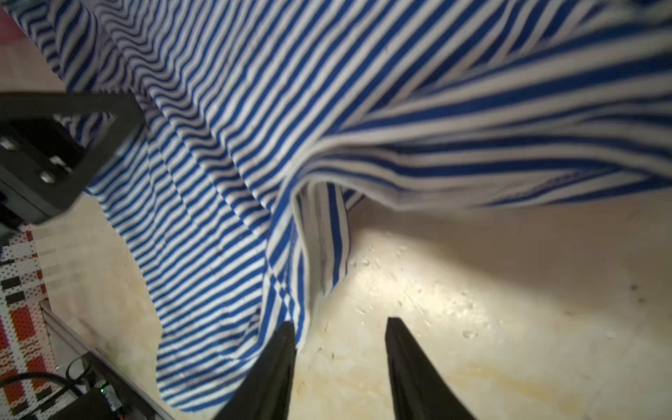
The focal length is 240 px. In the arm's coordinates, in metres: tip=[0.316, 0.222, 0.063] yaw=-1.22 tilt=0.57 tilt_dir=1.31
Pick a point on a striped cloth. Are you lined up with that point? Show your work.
Striped cloth: pixel (260, 116)
Where the gripper would land: (375, 285)
Gap right in the picture ≈ -0.074 m
Gap up in the picture ≈ 0.093 m
Picture right, in the arm's axes = (cos(yaw), sin(yaw)) = (cos(-1.22), sin(-1.22)) = (0.344, -0.939)
Picture up, in the arm's axes = (-sin(yaw), cos(yaw)) = (0.939, 0.344)
Move = gap right * picture right + gap up * picture up = -0.074 * (0.344, -0.939) + 0.093 * (0.939, 0.344) = (0.062, 0.101) m
New position = tip + move = (0.316, 0.222) + (0.062, 0.101) = (0.378, 0.323) m
Length of the move = sqrt(0.062^2 + 0.101^2) = 0.119 m
Lined up (within 0.02 m)? 0.119 >= 0.02, so no
